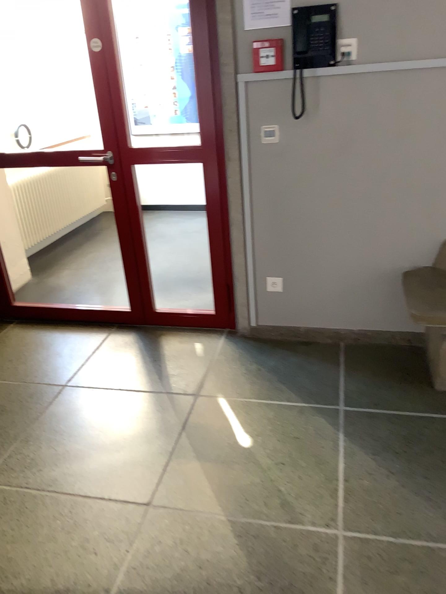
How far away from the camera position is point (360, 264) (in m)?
2.63

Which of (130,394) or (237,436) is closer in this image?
(237,436)

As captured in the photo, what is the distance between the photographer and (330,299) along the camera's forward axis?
2.75 m

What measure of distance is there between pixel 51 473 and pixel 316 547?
3.58 ft

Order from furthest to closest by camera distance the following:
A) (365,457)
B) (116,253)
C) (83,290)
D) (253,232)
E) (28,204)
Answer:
(116,253) → (28,204) → (83,290) → (253,232) → (365,457)

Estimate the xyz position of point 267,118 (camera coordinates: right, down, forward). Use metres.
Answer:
(0.21, -0.87, 2.42)

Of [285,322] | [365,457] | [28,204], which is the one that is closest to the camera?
[365,457]

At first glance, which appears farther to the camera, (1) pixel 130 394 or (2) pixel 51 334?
(2) pixel 51 334

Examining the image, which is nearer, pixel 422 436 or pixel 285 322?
pixel 422 436

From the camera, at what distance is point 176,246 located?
4562 millimetres

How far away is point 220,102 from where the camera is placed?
2.43m

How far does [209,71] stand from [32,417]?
1.88 m

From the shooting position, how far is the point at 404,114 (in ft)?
7.47

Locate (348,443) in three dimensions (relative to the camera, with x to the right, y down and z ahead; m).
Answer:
(0.52, 0.62, 2.07)

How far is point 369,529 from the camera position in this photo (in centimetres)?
169

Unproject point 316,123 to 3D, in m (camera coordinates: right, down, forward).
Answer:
(0.44, -0.83, 2.38)

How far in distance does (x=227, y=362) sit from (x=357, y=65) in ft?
5.23

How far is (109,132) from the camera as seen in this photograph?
8.71 ft

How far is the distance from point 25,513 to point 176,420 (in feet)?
2.37

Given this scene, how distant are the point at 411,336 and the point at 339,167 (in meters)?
0.99

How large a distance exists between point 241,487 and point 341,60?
188cm

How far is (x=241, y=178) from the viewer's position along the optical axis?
256cm

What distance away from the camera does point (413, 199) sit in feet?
7.96
